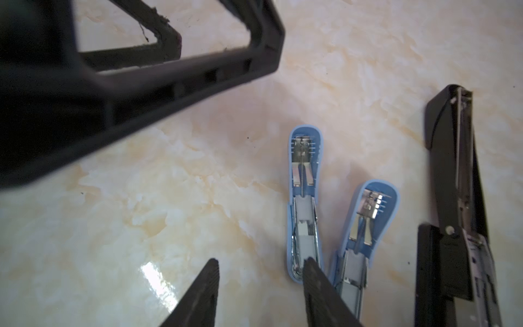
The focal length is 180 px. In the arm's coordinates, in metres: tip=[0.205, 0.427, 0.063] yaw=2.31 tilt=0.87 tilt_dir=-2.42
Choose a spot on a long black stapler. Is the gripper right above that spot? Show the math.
Long black stapler: at (458, 184)
Spot straight below the gripper: (256, 260)
Error right in the image ≈ 0.163 m
Error up in the image ≈ 0.052 m
Image right, in the arm's axes = (cos(yaw), sin(yaw)) = (cos(2.31), sin(2.31)) = (-0.674, 0.739)
Image up, in the arm's axes = (-sin(yaw), cos(yaw)) = (-0.739, -0.674)
Move = error right × image right + error up × image up = 0.163 × (-0.674, 0.739) + 0.052 × (-0.739, -0.674) = (-0.148, 0.085) m
Goal = tip + move = (0.205, 0.427) + (-0.148, 0.085) = (0.057, 0.512) m
Distance to move = √((-0.148)² + 0.085²) = 0.171 m
Lined up (within 0.02 m)? 0.171 ≥ 0.02, so no
